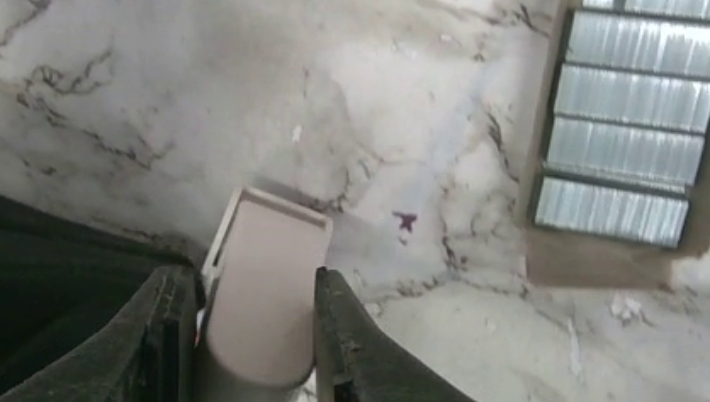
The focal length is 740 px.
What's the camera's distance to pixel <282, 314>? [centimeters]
~14.6 centimeters.
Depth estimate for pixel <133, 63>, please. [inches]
~8.1 inches.
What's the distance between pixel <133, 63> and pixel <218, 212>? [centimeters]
~4.9 centimeters.
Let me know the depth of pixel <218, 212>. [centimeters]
~21.4 centimeters.
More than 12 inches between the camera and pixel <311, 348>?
No.
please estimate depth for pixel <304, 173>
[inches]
~8.1 inches.
